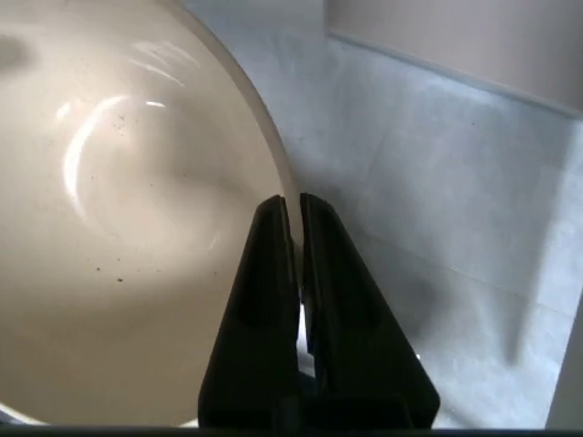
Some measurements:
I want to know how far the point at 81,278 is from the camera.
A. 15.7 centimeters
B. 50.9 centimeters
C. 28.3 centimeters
A. 15.7 centimeters
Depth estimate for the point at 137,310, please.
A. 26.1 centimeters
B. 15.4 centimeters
B. 15.4 centimeters
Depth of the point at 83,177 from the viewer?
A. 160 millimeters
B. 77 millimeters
A. 160 millimeters
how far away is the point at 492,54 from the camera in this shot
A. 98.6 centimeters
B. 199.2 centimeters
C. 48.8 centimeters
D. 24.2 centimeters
C. 48.8 centimeters
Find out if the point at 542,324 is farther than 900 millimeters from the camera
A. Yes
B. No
B. No
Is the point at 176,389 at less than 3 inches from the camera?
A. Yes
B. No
B. No
